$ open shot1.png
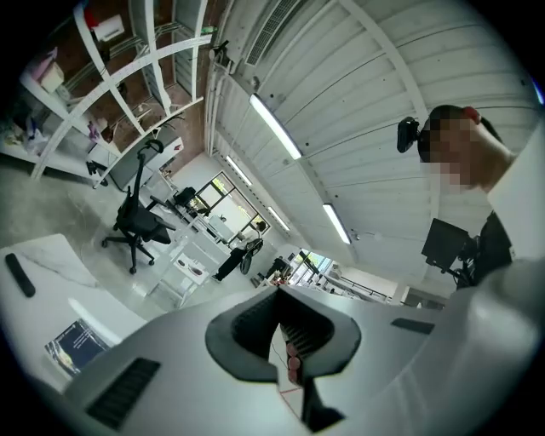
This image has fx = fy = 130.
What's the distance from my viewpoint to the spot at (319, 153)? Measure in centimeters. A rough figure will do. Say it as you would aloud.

one hundred seventy-eight centimetres

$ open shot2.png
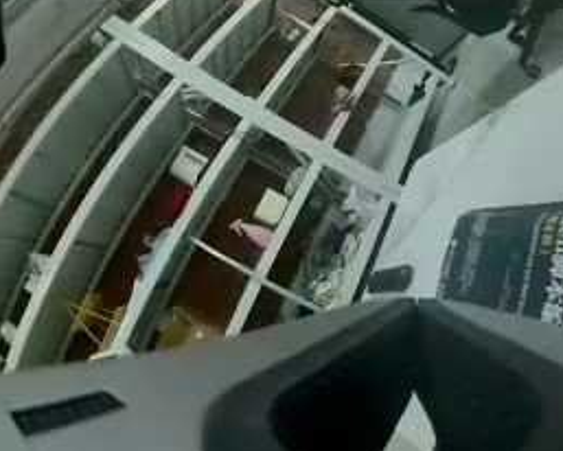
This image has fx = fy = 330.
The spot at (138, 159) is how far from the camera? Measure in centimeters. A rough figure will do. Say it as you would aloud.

one hundred sixty-five centimetres

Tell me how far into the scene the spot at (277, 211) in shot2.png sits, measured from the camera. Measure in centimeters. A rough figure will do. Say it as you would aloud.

one hundred sixty-three centimetres

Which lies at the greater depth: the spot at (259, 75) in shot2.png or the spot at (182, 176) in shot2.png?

the spot at (259, 75) in shot2.png

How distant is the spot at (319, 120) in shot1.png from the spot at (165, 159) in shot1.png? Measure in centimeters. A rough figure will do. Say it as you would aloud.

two hundred sixty-two centimetres

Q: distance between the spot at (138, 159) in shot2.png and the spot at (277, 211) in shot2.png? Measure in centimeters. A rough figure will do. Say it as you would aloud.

seventy-one centimetres

